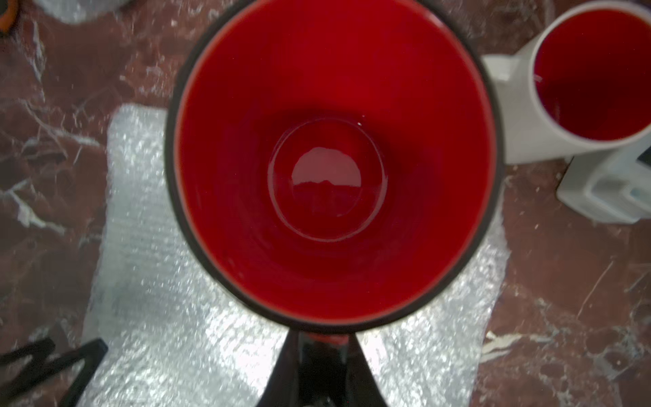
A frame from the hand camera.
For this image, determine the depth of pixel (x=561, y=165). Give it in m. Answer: 0.218 meters.
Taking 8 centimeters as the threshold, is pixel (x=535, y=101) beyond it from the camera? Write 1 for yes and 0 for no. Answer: 1
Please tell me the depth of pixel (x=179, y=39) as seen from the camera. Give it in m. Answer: 0.254 meters.
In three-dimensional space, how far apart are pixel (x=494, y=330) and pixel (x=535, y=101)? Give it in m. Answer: 0.198 meters.
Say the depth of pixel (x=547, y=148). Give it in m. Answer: 0.166 meters.
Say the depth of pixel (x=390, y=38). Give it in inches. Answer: 2.7 inches.
